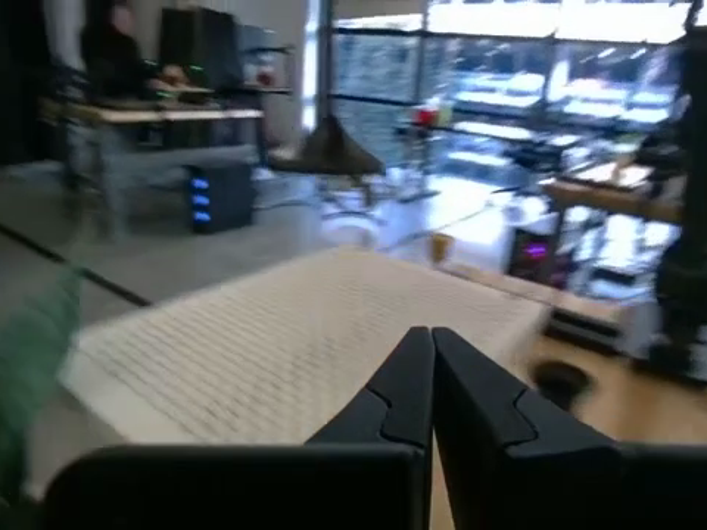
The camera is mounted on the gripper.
Query: Taking the surface at <364, 261> as the reference, how far behind it is the surface at <529, 44> in depth, in meters? Number only.
Result: 3.93
Query: Find which of the surface at <214, 439> and the surface at <467, 84> lies farther from the camera.
Result: surface at <467, 84>
Query: I want to know how far the surface at <578, 283> is from the camera. Answer in meters. Number only.
Result: 2.69
Query: How far does the surface at <494, 206> lie from the point of view of this shot, in meters? Number only.
Result: 4.77
Query: In this picture, how far from the camera is the surface at <581, 114>, in meters? Number only.
Result: 4.27
